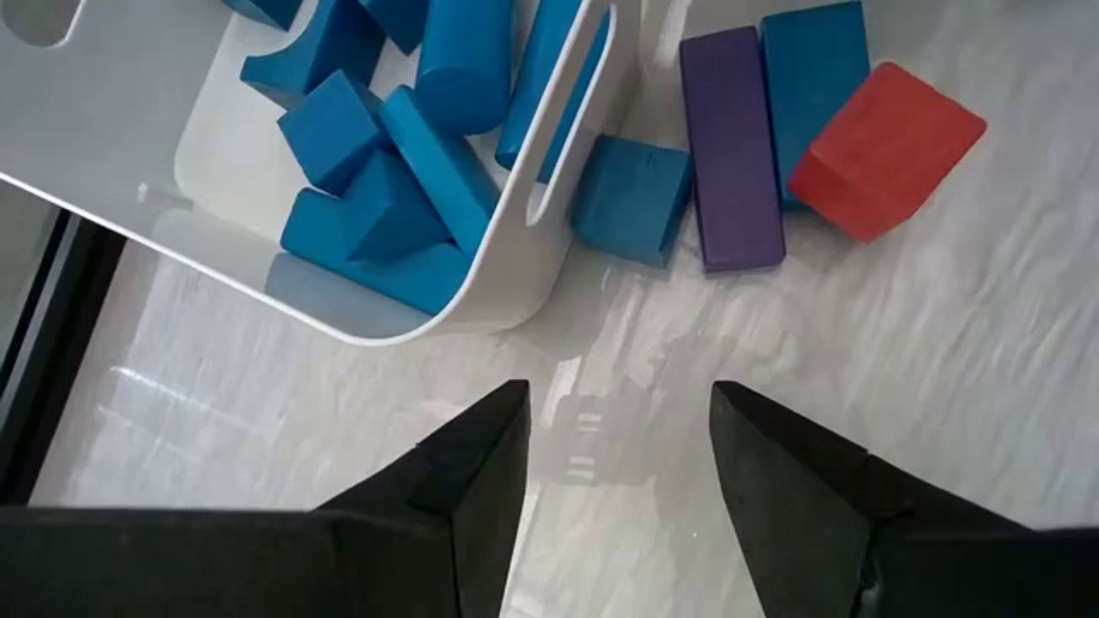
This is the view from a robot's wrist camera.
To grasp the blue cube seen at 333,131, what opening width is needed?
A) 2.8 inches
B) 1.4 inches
B
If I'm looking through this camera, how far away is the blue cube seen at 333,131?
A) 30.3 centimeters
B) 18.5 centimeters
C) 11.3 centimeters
B
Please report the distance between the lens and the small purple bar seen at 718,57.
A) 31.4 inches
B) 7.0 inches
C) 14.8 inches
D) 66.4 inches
B
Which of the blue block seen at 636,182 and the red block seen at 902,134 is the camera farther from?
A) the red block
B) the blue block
B
